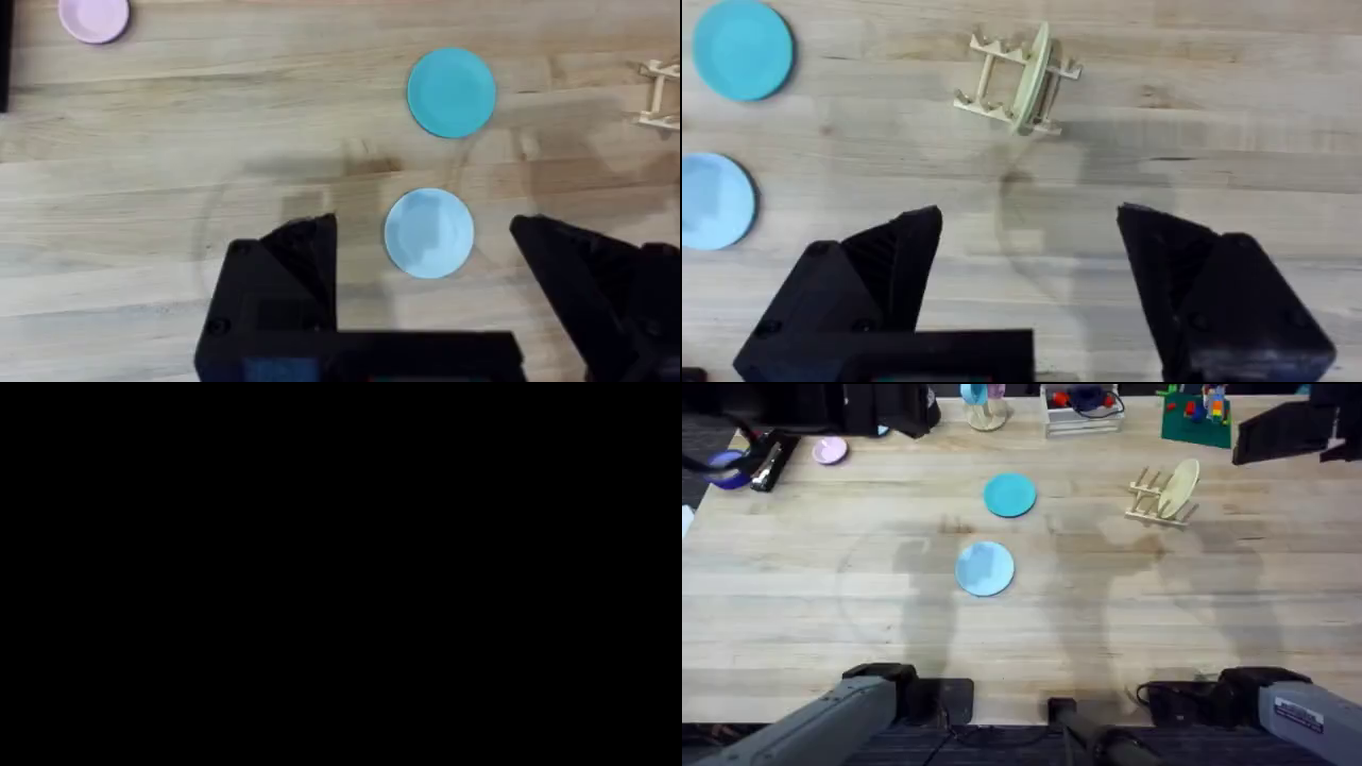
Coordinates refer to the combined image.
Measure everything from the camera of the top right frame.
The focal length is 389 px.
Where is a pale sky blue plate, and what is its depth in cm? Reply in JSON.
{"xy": [712, 199], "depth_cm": 45.6}
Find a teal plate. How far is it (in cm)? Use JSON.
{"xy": [743, 48], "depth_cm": 44.5}
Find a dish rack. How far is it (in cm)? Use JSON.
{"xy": [991, 86], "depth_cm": 44.9}
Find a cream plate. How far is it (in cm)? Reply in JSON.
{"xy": [1033, 73], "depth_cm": 33.6}
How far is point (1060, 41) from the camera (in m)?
0.447
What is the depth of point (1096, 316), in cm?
46.7
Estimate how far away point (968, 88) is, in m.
0.451
